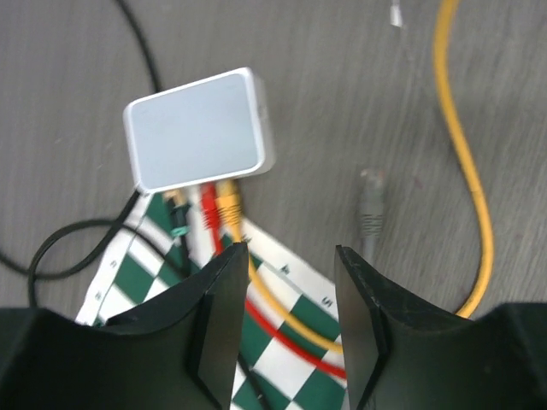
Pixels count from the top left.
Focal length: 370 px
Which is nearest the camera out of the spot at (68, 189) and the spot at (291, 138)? spot at (291, 138)
